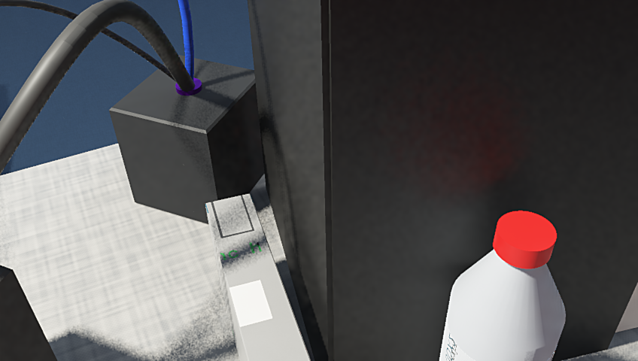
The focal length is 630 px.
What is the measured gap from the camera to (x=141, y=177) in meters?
0.617

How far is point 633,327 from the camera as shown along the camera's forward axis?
51.1 cm

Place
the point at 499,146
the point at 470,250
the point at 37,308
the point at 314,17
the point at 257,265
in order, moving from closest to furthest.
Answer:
the point at 314,17, the point at 499,146, the point at 470,250, the point at 257,265, the point at 37,308

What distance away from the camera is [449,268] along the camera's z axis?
1.276ft

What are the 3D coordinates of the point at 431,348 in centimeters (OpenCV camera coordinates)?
(7.8, 11.7, 44.0)

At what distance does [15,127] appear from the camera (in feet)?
1.062

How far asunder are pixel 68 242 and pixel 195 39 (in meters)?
2.261

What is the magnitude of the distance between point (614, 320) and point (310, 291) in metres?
0.231

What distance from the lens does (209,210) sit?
49.3 centimetres

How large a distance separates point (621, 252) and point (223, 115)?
0.337 m

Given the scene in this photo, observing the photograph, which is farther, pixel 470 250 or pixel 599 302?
pixel 599 302

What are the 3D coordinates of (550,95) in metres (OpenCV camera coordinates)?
(0.117, -0.043, 0.320)

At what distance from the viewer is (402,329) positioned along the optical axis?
417 millimetres

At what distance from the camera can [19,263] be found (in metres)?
0.588

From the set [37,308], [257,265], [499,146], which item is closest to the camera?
[499,146]

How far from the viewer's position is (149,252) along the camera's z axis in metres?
0.596

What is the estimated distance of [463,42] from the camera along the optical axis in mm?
288

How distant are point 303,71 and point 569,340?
0.306 m

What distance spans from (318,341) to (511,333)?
15.9cm

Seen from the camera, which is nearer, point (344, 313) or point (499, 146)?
point (499, 146)

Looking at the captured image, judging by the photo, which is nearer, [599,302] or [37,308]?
[599,302]

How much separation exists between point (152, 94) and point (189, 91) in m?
0.036

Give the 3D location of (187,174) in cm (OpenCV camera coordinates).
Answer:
(-12.2, -0.6, 58.7)
